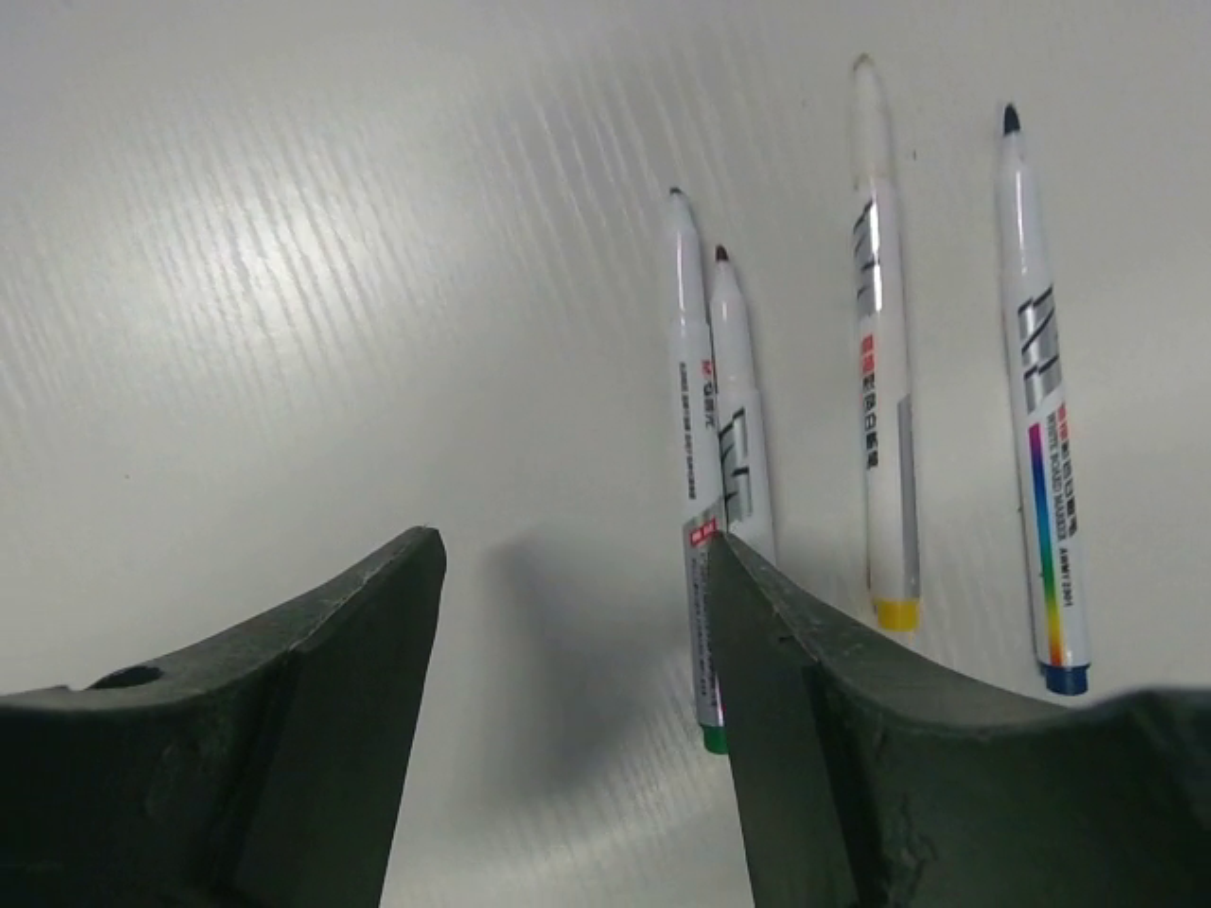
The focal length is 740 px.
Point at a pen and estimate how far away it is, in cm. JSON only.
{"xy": [1032, 339], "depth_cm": 16.4}
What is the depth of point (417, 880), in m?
0.181
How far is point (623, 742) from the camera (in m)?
0.177
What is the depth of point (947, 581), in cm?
17.4
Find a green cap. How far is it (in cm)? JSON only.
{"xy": [708, 736], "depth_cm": 17.6}
